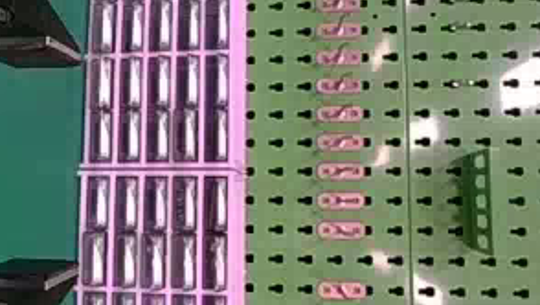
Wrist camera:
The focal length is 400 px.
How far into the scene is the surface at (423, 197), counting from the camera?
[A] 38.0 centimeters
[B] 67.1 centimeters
[B]
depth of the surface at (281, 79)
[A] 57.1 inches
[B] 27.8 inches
[B]
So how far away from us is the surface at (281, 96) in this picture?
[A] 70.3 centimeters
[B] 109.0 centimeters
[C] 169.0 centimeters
[A]
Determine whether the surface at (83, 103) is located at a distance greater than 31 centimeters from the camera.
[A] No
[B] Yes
[B]
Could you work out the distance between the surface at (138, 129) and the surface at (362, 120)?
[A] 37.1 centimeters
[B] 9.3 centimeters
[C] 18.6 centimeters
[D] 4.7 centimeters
[A]
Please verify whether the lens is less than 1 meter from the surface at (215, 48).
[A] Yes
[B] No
[A]
